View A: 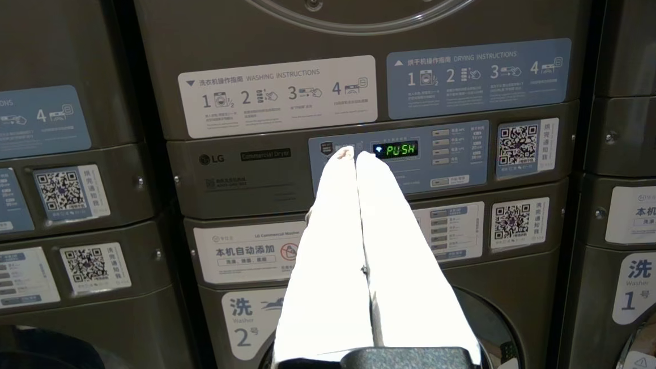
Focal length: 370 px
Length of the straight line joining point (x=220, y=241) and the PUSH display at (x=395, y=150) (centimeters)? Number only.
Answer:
31.6
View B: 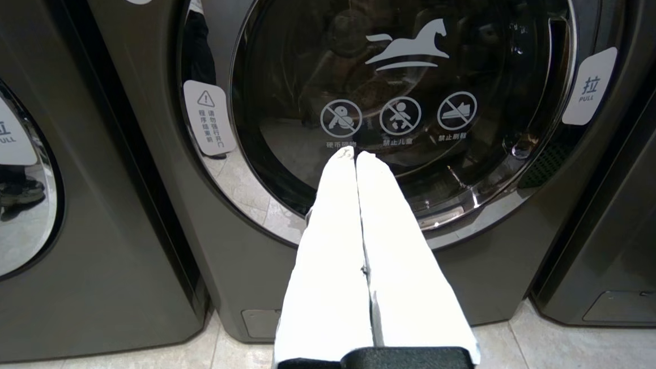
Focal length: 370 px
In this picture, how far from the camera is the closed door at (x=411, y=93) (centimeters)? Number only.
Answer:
45.5
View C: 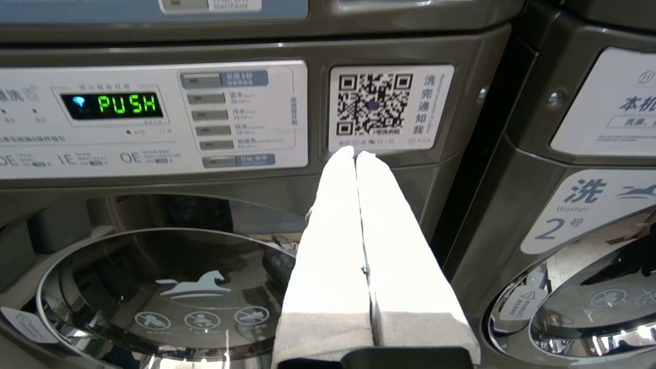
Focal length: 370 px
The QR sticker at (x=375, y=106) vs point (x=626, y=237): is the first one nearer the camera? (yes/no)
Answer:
yes
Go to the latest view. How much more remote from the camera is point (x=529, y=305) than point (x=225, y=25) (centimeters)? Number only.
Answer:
33.1
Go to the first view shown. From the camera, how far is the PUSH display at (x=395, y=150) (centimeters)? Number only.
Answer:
56.7
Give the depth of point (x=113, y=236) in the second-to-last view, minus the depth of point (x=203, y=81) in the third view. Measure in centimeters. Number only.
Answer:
31.2
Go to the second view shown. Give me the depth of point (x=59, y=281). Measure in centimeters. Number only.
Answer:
64.0
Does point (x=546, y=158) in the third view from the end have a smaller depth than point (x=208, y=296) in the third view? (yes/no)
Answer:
no
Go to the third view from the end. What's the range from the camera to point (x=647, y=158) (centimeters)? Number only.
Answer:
59.2
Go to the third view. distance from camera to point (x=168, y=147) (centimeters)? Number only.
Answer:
30.9
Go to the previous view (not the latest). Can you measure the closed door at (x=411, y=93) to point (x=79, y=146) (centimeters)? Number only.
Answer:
44.0
